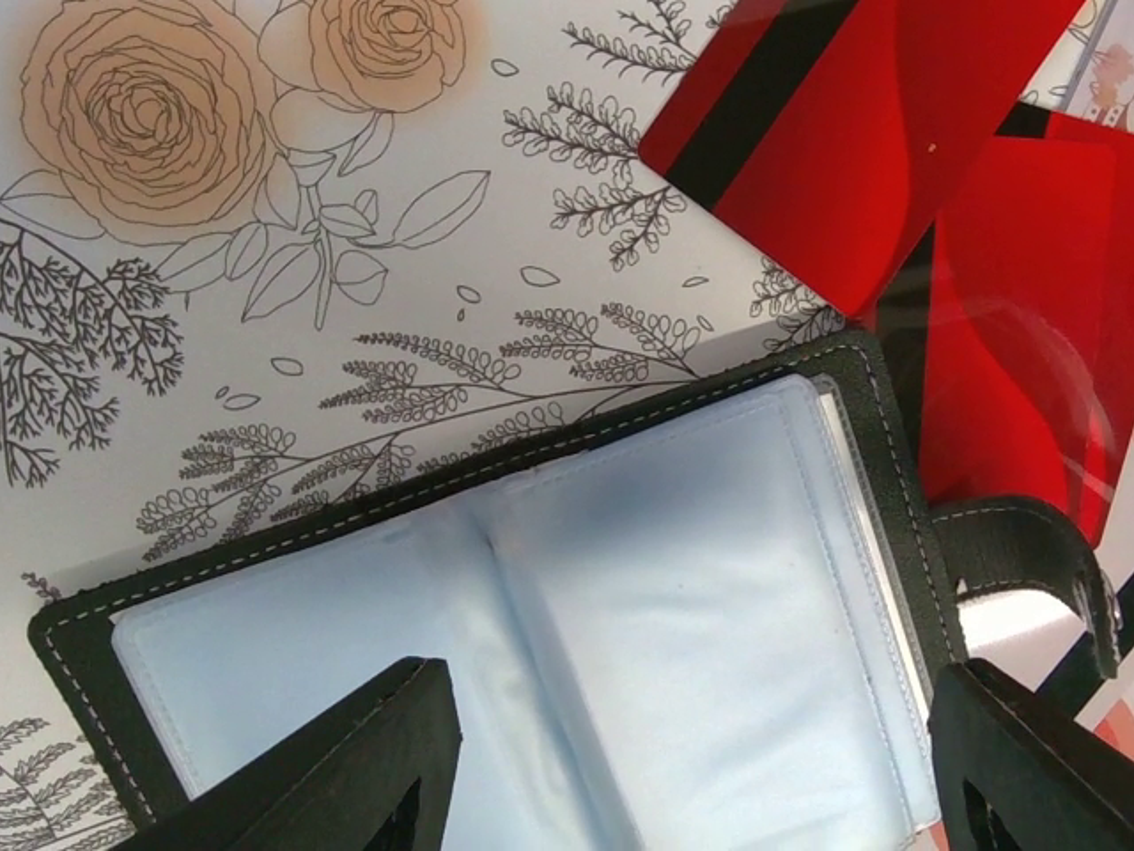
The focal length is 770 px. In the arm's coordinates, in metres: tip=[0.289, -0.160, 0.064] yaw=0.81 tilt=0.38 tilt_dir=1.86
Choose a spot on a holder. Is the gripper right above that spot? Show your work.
Holder: pixel (638, 603)
Going straight down, the gripper lands at: (651, 587)
Error right in the picture ≈ -0.002 m
Error up in the picture ≈ -0.003 m
Picture right, in the arm's axes = (cos(yaw), sin(yaw)) = (cos(0.81), sin(0.81)) = (0.689, 0.724)
Picture up, in the arm's axes = (-sin(yaw), cos(yaw)) = (-0.724, 0.689)
Move = error right × picture right + error up × picture up = -0.002 × (0.689, 0.724) + (-0.003) × (-0.724, 0.689) = (0.001, -0.004) m
Goal = tip + move = (0.289, -0.160) + (0.001, -0.004) = (0.290, -0.164) m
Length of the move = √(0.001² + (-0.004)²) = 0.004 m
Lined up (within 0.02 m)? 0.004 < 0.02, so yes
